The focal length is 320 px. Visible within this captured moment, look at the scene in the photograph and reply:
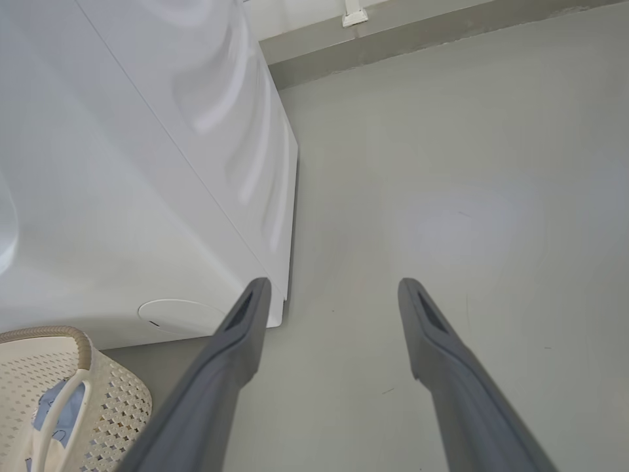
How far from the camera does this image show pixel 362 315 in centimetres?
39.7

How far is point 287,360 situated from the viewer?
0.395 m

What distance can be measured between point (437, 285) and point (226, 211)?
261 mm

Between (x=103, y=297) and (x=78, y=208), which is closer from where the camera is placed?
(x=78, y=208)

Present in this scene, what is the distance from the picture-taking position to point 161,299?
0.355 meters

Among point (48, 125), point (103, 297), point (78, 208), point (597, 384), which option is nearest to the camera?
point (48, 125)

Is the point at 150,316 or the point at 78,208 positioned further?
the point at 150,316

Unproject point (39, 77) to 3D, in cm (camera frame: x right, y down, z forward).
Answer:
(-14.5, -8.4, 16.6)

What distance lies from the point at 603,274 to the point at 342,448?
13.20 inches

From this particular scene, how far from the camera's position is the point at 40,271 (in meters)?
0.313

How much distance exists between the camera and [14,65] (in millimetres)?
161

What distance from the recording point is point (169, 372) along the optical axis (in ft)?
1.442

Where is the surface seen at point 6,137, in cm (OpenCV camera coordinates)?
(-19.0, -6.1, 19.4)

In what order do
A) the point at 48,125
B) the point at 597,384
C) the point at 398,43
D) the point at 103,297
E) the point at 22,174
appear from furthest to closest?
the point at 398,43 → the point at 103,297 → the point at 597,384 → the point at 22,174 → the point at 48,125

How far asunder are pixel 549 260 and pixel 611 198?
0.128 meters

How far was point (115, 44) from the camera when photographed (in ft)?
0.685

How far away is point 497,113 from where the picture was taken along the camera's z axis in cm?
54.1

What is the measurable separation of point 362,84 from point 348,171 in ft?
0.984

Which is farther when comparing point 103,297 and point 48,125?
point 103,297

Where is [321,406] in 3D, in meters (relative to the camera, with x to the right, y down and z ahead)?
(0.008, 0.187, 0.350)

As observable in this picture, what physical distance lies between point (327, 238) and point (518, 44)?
607 mm

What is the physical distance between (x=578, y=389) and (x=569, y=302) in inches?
3.50

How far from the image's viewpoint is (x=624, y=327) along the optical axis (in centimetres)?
29.5
